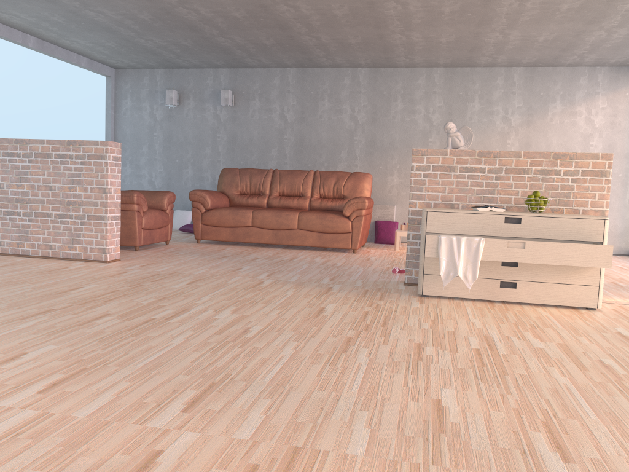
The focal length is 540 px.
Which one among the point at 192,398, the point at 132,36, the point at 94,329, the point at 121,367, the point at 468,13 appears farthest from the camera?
the point at 132,36

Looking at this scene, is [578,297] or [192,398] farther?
[578,297]

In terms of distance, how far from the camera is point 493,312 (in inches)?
133

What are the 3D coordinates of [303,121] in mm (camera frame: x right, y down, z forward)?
(-158, -1675, 8005)

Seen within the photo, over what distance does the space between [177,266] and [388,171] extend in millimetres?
3996

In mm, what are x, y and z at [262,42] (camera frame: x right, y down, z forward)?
(-630, -2354, 6616)

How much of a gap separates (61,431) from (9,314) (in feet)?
5.11

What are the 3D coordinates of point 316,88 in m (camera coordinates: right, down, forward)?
(0.03, -2.14, 7.93)

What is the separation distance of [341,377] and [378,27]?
469 cm

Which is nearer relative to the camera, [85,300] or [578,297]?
[85,300]

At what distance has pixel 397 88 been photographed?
7.70 metres

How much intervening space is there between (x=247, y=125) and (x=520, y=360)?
648 cm

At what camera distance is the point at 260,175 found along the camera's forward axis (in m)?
7.19

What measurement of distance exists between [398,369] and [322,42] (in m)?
5.18

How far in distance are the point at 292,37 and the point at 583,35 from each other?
3188 millimetres

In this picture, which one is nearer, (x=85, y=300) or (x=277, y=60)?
(x=85, y=300)

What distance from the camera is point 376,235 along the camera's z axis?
297 inches

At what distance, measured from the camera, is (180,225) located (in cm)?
815

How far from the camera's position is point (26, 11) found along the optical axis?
5780 millimetres

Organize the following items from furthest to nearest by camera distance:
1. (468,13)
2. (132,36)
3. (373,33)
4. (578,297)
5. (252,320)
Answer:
(132,36) → (373,33) → (468,13) → (578,297) → (252,320)

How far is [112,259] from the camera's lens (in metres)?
4.82

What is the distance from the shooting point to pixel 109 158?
4.69 metres

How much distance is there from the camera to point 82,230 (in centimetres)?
478
